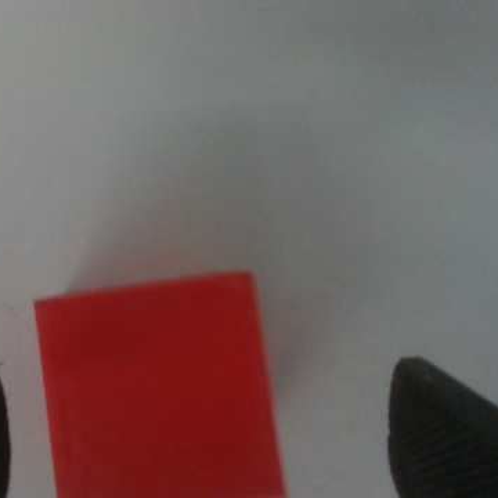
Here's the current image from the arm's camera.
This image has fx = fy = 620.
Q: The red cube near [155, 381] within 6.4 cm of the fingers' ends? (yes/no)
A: yes
